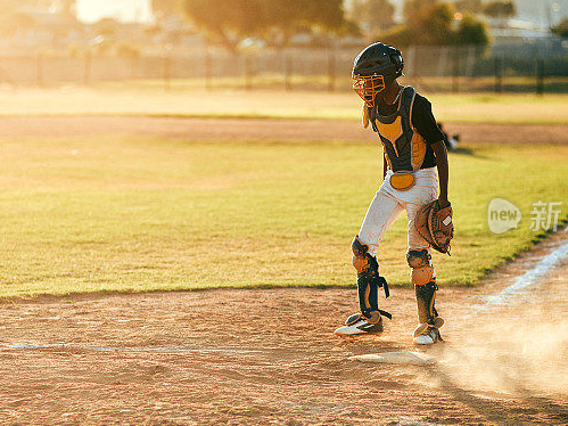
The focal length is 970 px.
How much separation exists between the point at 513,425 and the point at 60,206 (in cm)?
1069

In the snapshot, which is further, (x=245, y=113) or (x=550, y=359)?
(x=245, y=113)

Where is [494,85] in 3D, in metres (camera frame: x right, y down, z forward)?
(12.88, -7.76, 59.32)

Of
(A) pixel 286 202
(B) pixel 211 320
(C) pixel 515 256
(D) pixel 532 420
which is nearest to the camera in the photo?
(D) pixel 532 420

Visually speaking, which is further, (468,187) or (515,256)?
(468,187)

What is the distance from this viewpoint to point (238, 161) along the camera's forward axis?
21.9 metres

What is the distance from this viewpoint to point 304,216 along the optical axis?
1392 centimetres

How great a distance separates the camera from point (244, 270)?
10.2 metres

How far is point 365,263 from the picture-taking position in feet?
23.7

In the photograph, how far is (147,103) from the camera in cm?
4517

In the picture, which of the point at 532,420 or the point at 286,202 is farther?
the point at 286,202

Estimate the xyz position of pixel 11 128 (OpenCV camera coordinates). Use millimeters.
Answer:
(-8072, -2516, 28792)

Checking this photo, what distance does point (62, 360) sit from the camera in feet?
21.6

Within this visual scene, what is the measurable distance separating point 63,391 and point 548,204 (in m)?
10.8

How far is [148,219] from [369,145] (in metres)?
13.0

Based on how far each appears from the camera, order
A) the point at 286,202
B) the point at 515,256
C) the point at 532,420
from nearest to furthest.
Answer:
the point at 532,420 < the point at 515,256 < the point at 286,202

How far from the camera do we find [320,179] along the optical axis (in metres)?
18.6

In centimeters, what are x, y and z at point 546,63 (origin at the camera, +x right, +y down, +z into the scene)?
(1796, -1022, 6626)

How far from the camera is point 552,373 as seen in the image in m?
6.34

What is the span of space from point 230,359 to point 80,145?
1869cm

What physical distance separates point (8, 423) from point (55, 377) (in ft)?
3.04

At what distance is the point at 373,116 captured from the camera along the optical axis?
7.02 m

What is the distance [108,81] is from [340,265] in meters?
67.4
